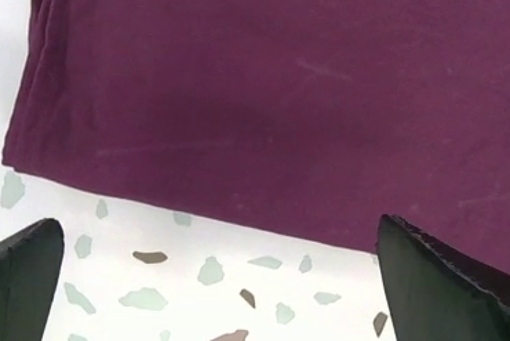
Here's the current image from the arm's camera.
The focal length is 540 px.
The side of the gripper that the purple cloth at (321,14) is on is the right.
